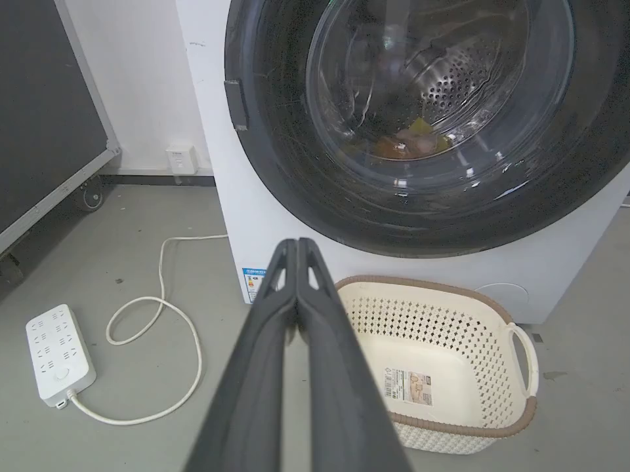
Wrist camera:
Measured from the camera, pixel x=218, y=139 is 464 millimetres away.
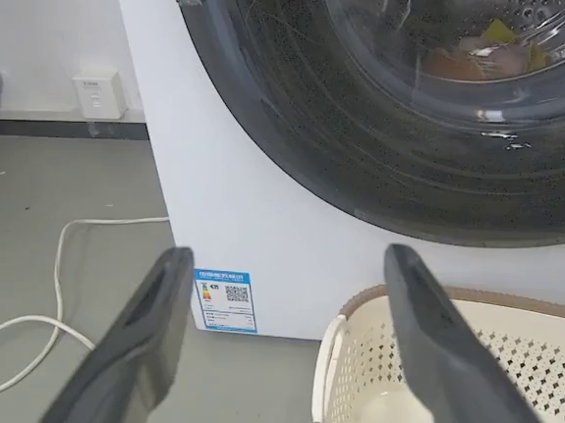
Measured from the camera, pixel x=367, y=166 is 402 millimetres away.
